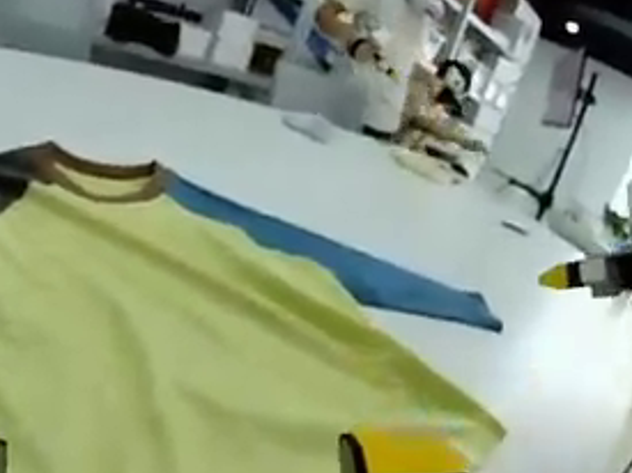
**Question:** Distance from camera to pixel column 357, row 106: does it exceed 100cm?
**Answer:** yes

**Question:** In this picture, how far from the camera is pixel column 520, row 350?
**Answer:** 55.0cm

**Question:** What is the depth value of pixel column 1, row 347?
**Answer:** 20.9cm

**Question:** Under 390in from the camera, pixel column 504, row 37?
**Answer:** yes

